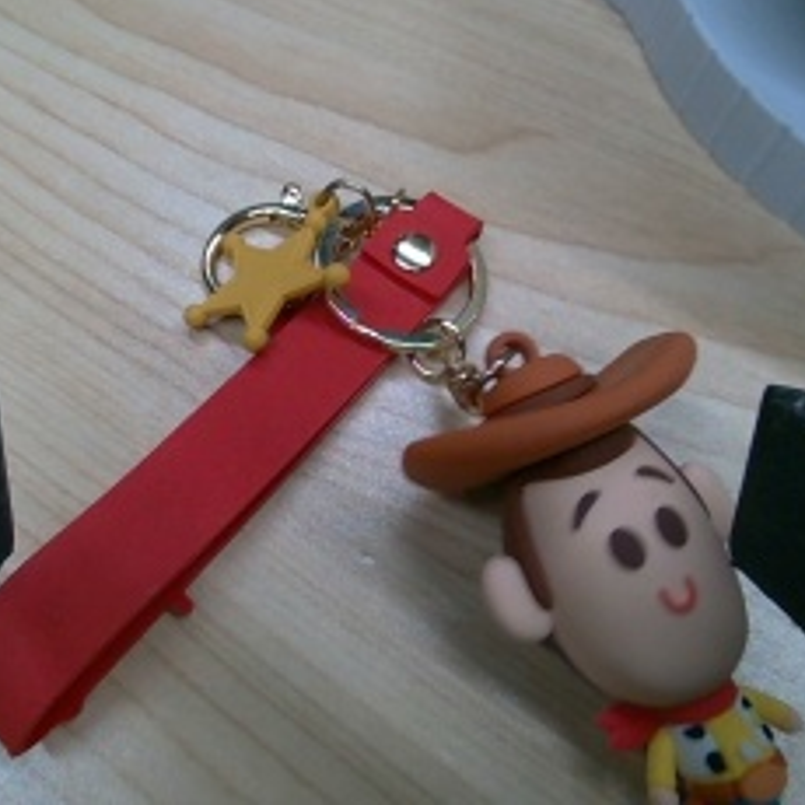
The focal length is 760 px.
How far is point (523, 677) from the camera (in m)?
0.11
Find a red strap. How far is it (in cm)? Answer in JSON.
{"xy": [89, 593], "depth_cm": 10.3}
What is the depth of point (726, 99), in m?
0.14
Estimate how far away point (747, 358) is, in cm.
12.5
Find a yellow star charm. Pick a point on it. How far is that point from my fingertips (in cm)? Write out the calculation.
Where the fingertips would meet: pixel (366, 429), depth ~ 11.2 cm
Yellow star charm: pixel (278, 274), depth ~ 12.8 cm
Forward = object depth - fingertip depth = 12.8 - 11.2 = 1.6 cm
Right of the fingertips ~ -1.4 cm
Down from the fingertips ~ -2.5 cm
Straight-line distance = sqrt(forward**2 + right**2 + down**2) = sqrt(1.6**2 + (-1.4)**2 + (-2.5)**2) = 3.3 cm
